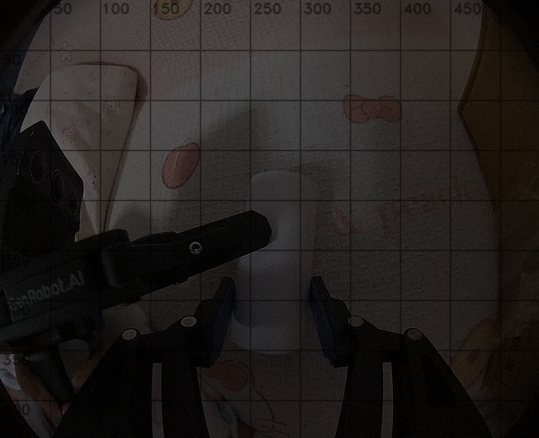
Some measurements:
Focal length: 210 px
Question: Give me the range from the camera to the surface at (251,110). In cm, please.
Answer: About 18.0 centimetres.

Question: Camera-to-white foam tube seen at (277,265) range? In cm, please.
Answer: That's 10.6 centimetres.

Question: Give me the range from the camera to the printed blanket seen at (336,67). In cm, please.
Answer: Approximately 15.9 centimetres.

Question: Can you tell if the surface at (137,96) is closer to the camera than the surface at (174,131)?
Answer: No.

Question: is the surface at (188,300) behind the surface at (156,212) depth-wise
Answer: No.

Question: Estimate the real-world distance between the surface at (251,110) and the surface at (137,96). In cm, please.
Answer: I get 26.5 centimetres.

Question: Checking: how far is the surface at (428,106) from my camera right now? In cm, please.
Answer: That's 12.1 centimetres.

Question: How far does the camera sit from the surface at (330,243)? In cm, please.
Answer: Around 13.4 centimetres.

